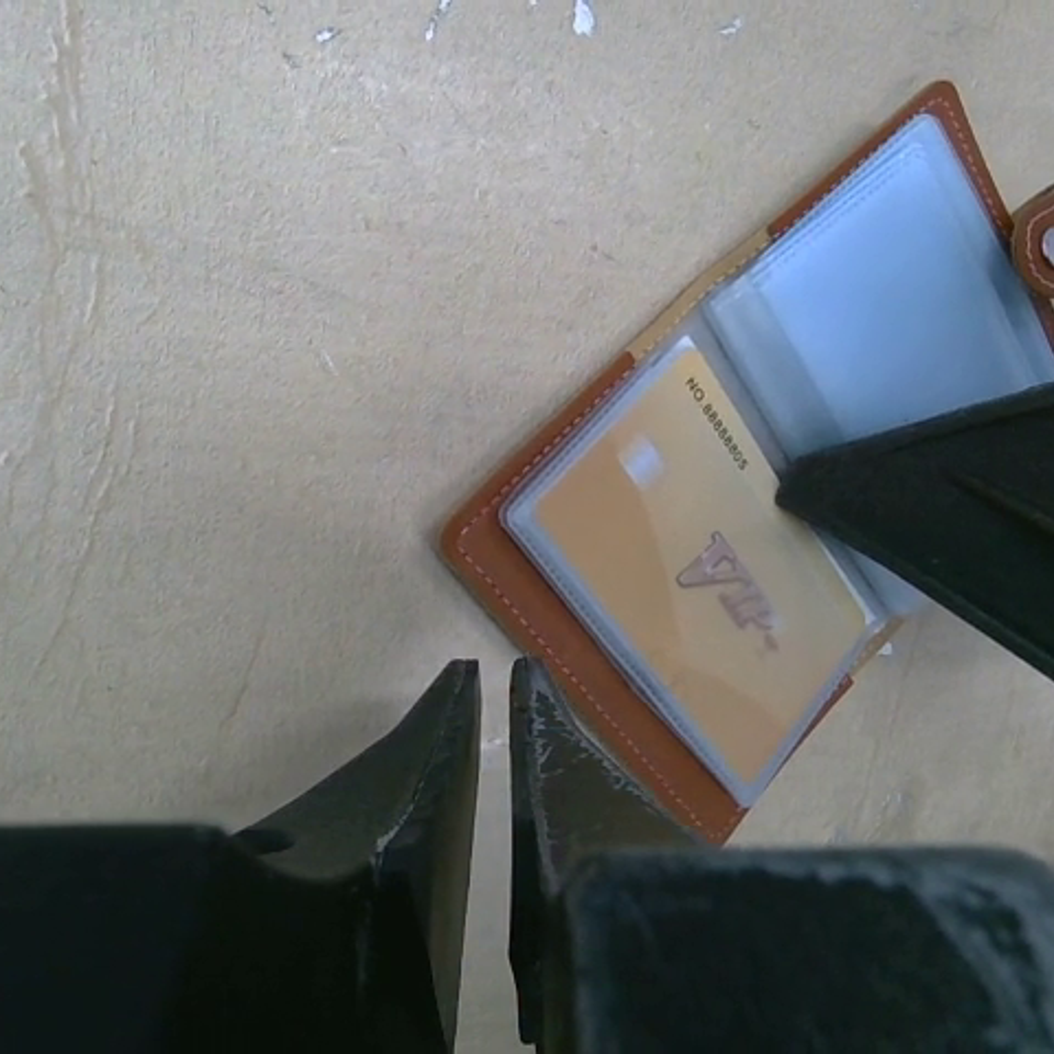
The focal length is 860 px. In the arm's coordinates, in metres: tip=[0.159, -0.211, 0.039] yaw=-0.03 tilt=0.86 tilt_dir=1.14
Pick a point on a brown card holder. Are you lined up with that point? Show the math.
Brown card holder: at (479, 550)
Going straight down, the gripper lands at: (446, 651)
Error right in the picture: about 0.004 m
Error up in the picture: about 0.020 m
Picture right, in the arm's axes = (cos(yaw), sin(yaw)) = (cos(-0.03), sin(-0.03)) = (1.000, -0.030)
Picture up, in the arm's axes = (-sin(yaw), cos(yaw)) = (0.030, 1.000)
Move = error right * picture right + error up * picture up = 0.004 * (1.000, -0.030) + 0.020 * (0.030, 1.000) = (0.005, 0.020) m
Goal = tip + move = (0.159, -0.211) + (0.005, 0.020) = (0.164, -0.191) m
Distance to move = sqrt(0.005^2 + 0.020^2) = 0.021 m
Lined up (within 0.02 m)? 0.021 >= 0.02, so no
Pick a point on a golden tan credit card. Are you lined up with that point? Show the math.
Golden tan credit card: at (730, 615)
Going straight down, the gripper lands at: (446, 651)
Error right in the picture: about 0.064 m
Error up in the picture: about 0.004 m
Picture right, in the arm's axes = (cos(yaw), sin(yaw)) = (cos(-0.03), sin(-0.03)) = (1.000, -0.030)
Picture up, in the arm's axes = (-sin(yaw), cos(yaw)) = (0.030, 1.000)
Move = error right * picture right + error up * picture up = 0.064 * (1.000, -0.030) + 0.004 * (0.030, 1.000) = (0.064, 0.002) m
Goal = tip + move = (0.159, -0.211) + (0.064, 0.002) = (0.223, -0.209) m
Distance to move = sqrt(0.064^2 + 0.002^2) = 0.064 m
Lined up (within 0.02 m)? 0.064 >= 0.02, so no
